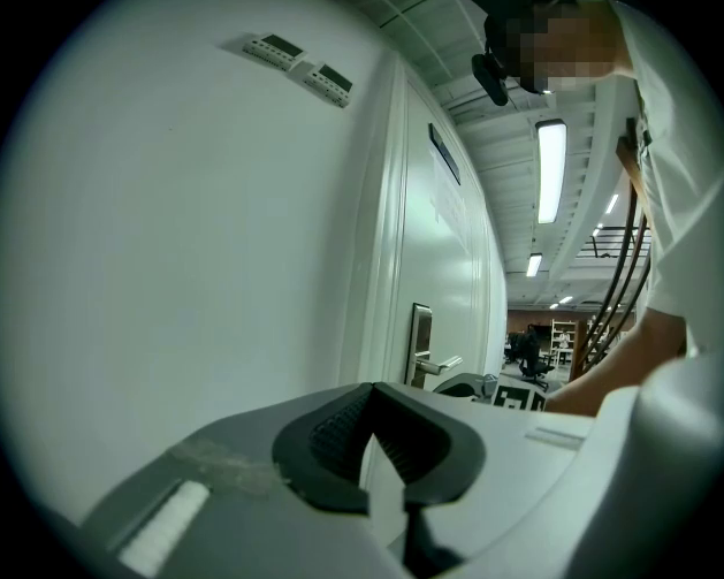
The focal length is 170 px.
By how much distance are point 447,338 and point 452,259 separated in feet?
0.82

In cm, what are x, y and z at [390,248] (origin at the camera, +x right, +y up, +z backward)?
(4.8, 7.0, -28.4)

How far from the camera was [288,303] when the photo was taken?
167 mm

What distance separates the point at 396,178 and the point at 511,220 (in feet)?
7.15

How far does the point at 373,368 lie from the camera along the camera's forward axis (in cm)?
23.5

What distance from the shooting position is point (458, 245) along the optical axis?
1.852ft

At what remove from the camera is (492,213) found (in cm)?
157.5

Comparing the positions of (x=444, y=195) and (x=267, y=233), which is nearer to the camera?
(x=267, y=233)

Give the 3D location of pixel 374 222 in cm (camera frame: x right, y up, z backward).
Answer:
(1.7, 9.0, -22.6)

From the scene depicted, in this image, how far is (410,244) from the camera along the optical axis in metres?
0.34

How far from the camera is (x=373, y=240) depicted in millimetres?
222

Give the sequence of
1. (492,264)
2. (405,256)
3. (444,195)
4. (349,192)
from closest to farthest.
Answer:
(349,192) < (405,256) < (444,195) < (492,264)

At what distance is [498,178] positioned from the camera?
1174 millimetres

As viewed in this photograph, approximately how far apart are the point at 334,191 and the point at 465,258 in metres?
0.61

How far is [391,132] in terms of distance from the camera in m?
0.26

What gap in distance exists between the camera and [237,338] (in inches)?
5.16

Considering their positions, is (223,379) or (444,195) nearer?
(223,379)

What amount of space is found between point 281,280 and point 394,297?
7.52 inches

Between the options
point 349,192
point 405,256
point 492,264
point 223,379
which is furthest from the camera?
point 492,264

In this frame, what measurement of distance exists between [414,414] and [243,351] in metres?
0.15

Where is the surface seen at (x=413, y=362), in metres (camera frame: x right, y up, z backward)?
(0.103, -0.144, -0.322)

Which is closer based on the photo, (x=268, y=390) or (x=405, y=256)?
(x=268, y=390)

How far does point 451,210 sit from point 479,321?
0.62 metres
